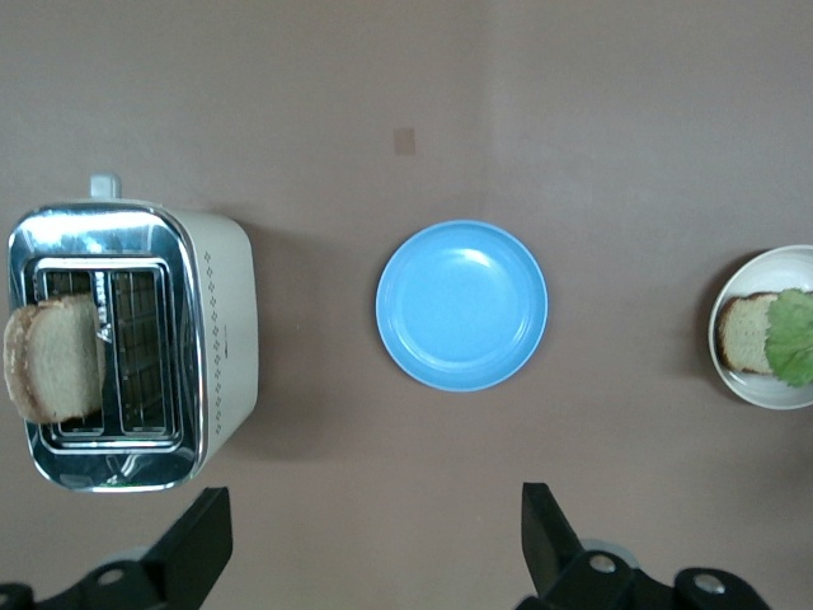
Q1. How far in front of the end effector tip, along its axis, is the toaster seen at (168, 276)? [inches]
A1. About 10 inches

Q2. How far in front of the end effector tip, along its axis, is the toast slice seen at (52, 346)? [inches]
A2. About 9 inches

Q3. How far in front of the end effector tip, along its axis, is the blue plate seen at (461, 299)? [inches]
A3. About 17 inches

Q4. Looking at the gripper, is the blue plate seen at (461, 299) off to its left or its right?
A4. Right

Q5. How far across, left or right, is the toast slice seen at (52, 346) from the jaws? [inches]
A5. Left: 11 inches

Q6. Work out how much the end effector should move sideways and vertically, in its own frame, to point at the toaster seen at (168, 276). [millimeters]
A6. Left: 188 millimeters; up: 69 millimeters

